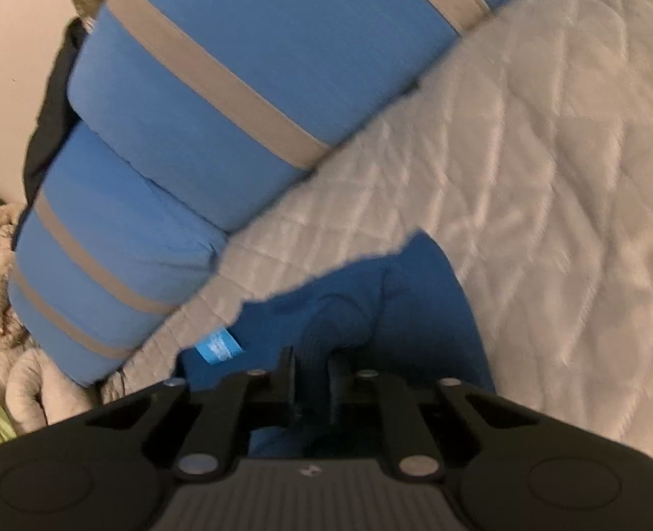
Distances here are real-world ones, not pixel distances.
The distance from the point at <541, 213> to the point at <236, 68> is 11.1 inches.
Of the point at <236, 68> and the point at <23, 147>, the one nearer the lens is the point at <236, 68>.
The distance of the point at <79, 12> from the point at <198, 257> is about 15.9 inches.
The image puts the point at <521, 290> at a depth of 7.0 inches.
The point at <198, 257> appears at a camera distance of 19.2 inches.
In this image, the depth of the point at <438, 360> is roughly 6.6 inches.
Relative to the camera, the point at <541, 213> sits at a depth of 7.1 inches.
